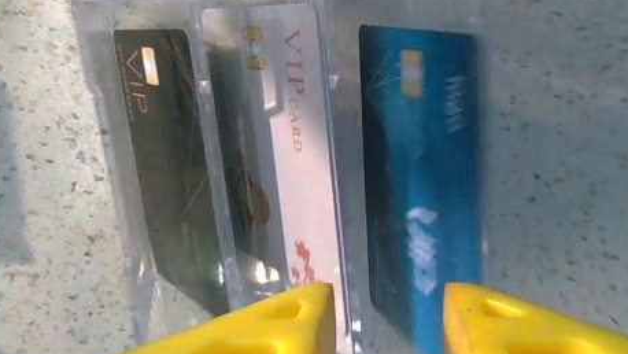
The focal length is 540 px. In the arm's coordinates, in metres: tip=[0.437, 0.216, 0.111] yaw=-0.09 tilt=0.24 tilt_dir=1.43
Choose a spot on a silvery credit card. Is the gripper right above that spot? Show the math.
Silvery credit card: at (276, 137)
Where the gripper would land: (385, 218)
Error right in the picture: about -0.029 m
Error up in the picture: about 0.016 m
Picture right, in the arm's axes = (cos(yaw), sin(yaw)) = (cos(-0.09), sin(-0.09)) = (0.996, -0.090)
Picture up, in the arm's axes = (-sin(yaw), cos(yaw)) = (0.090, 0.996)
Move = error right * picture right + error up * picture up = -0.029 * (0.996, -0.090) + 0.016 * (0.090, 0.996) = (-0.027, 0.019) m
New position = tip + move = (0.437, 0.216) + (-0.027, 0.019) = (0.410, 0.235) m
Length of the move = sqrt((-0.027)^2 + 0.019^2) = 0.033 m
Lined up (within 0.02 m)? 0.033 >= 0.02, so no
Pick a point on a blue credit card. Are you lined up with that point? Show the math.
Blue credit card: at (420, 76)
Where the gripper would land: (385, 218)
Error right in the picture: about 0.008 m
Error up in the picture: about 0.035 m
Picture right, in the arm's axes = (cos(yaw), sin(yaw)) = (cos(-0.09), sin(-0.09)) = (0.996, -0.090)
Picture up, in the arm's axes = (-sin(yaw), cos(yaw)) = (0.090, 0.996)
Move = error right * picture right + error up * picture up = 0.008 * (0.996, -0.090) + 0.035 * (0.090, 0.996) = (0.011, 0.034) m
New position = tip + move = (0.437, 0.216) + (0.011, 0.034) = (0.448, 0.250) m
Length of the move = sqrt(0.011^2 + 0.034^2) = 0.036 m
Lined up (within 0.02 m)? 0.036 >= 0.02, so no
